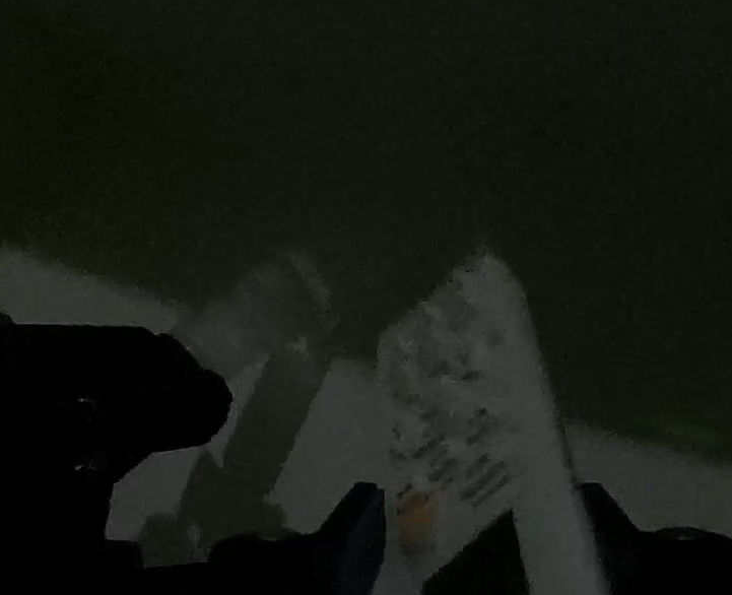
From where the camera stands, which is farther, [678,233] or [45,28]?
[45,28]

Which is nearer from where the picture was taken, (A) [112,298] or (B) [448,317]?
(B) [448,317]

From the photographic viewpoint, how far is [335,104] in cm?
25.3

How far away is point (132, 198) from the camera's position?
280mm

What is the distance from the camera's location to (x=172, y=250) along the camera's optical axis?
27.0 centimetres

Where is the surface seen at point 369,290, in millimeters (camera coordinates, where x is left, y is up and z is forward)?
(-1, 2, 242)

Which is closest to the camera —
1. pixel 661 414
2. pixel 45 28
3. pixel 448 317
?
pixel 448 317

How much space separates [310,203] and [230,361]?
5.9 cm

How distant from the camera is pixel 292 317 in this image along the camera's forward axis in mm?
249

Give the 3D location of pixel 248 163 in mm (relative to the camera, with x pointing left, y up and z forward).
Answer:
(42, 47, 264)

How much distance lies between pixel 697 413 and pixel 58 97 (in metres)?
0.27

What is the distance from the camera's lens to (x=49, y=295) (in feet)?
0.93

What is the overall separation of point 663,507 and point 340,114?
164 millimetres

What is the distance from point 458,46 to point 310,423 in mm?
125

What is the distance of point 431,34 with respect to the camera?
0.639ft

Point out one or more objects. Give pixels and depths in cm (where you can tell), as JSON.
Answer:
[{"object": "remote", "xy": [479, 451]}, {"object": "tube", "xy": [270, 308], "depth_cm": 25.2}]

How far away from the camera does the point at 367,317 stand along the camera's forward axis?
24.1 centimetres

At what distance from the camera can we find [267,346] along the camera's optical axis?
25.1cm
